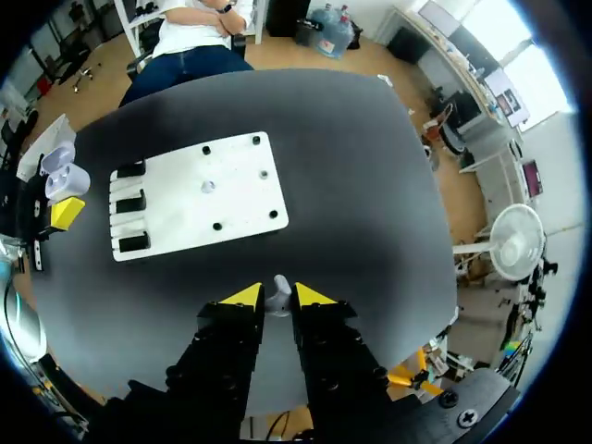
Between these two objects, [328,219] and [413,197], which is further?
[413,197]

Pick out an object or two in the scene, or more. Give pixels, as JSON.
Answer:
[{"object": "small pale earbud", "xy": [281, 285]}]

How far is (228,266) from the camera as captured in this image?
0.856ft

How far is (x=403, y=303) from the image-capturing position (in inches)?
11.41

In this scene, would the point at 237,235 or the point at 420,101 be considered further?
the point at 420,101

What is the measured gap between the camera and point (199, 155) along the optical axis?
27.8 centimetres

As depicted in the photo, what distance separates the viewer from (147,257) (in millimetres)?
243

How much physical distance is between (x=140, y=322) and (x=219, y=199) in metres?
0.250

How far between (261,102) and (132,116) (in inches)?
10.96

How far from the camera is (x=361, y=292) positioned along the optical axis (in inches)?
11.13

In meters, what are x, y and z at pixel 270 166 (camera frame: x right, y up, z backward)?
(-0.022, 0.074, -0.292)

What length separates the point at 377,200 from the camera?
31.6 centimetres

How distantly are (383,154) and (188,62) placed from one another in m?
0.863

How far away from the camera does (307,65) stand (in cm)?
131.1

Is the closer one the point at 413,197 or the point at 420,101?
the point at 413,197

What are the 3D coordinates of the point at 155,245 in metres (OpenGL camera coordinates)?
(-0.192, -0.045, -0.244)

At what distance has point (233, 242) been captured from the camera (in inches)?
10.55

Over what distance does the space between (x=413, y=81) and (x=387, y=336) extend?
2621 millimetres
